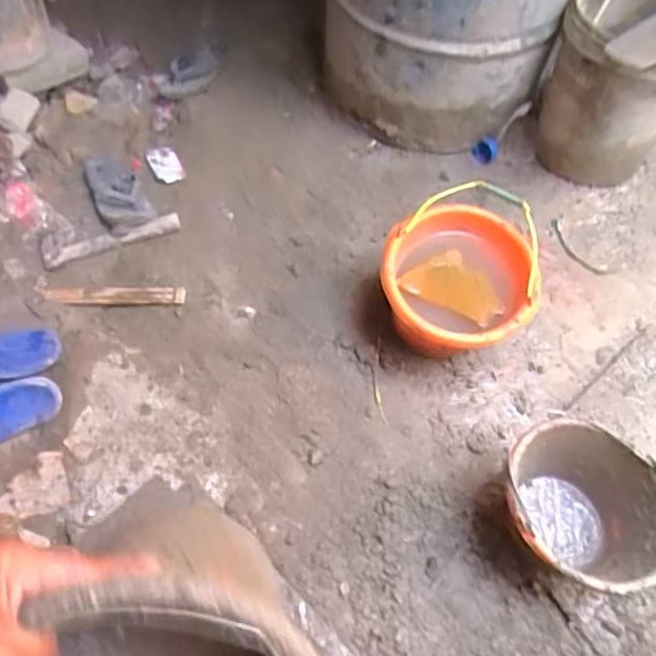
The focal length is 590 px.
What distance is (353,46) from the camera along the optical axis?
1.249 m

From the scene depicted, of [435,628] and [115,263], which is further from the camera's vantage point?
[115,263]

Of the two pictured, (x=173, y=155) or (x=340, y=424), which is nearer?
(x=340, y=424)

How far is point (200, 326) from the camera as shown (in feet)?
3.858

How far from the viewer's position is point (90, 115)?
1462mm

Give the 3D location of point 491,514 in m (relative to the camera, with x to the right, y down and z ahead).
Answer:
(0.277, 0.318, 1.024)

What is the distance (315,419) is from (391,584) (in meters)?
0.301

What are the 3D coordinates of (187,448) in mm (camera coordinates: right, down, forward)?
(-248, 212, 1039)

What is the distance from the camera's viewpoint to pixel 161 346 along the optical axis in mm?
1142

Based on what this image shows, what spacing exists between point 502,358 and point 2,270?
3.372 ft

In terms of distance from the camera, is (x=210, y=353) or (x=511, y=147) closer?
(x=210, y=353)

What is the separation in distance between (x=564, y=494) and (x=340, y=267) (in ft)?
2.015

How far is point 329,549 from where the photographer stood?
3.207 ft

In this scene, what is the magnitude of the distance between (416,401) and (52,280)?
798 mm

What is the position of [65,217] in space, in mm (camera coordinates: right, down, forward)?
(-581, -244, 1286)

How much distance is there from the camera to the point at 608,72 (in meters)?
1.128

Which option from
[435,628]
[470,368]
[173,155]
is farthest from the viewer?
[173,155]

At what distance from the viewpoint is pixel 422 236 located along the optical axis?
1.102 meters

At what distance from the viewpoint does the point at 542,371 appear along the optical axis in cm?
117.4

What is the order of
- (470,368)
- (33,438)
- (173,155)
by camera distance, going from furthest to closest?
1. (173,155)
2. (470,368)
3. (33,438)

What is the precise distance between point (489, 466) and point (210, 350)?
563 millimetres

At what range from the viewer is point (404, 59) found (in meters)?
1.215

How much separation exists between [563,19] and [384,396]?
813 mm
